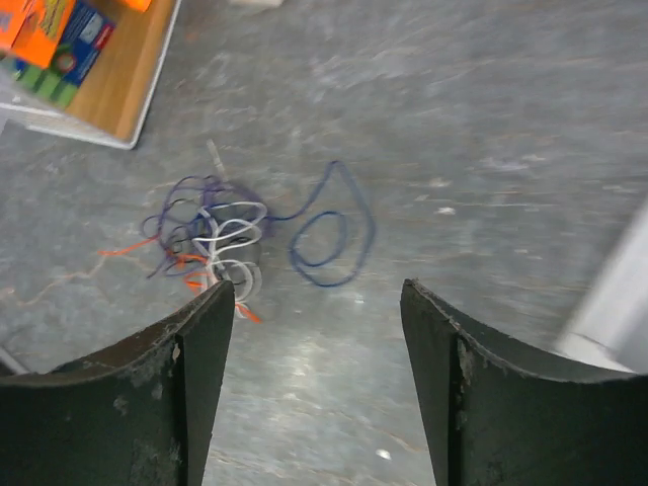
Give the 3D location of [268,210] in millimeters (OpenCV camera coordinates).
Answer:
(-52, -32, 382)

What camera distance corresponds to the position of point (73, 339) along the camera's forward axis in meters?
0.45

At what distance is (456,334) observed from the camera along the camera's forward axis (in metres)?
0.09

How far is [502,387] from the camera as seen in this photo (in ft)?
0.23

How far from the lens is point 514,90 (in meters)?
0.32

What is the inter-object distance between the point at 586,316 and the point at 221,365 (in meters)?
0.24

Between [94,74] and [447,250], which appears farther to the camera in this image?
[94,74]

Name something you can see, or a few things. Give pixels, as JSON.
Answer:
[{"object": "tangled cables", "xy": [228, 243]}]

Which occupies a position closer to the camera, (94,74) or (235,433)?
(235,433)

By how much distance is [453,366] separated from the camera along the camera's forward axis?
0.09m

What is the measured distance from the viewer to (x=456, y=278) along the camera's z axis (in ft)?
1.03

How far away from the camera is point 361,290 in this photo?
34.0cm

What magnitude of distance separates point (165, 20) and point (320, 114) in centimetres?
23.9

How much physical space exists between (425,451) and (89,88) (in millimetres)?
533

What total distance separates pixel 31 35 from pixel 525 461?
19.78 inches

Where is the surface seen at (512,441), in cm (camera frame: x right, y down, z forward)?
(3.2, 3.4, 6.6)

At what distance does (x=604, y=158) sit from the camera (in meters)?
0.29

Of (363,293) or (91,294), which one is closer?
(363,293)
